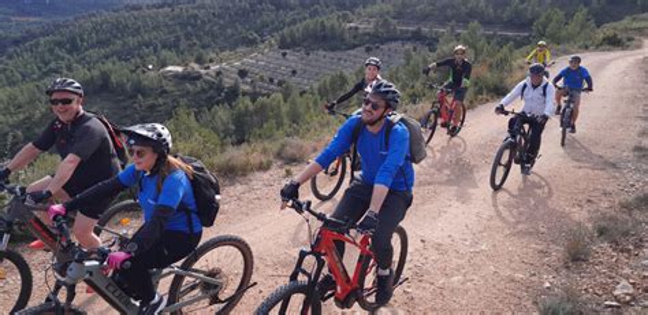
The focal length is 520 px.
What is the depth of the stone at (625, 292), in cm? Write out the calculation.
Edge pixels: (616, 285), (632, 299)
True span ≈ 26.2 cm
Span in pixels = sqrt((632 - 616)^2 + (299 - 285)^2) = 21 px
Depth = focal length * true span / span in pixels = 520 * 26.2 / 21 = 648.8 cm
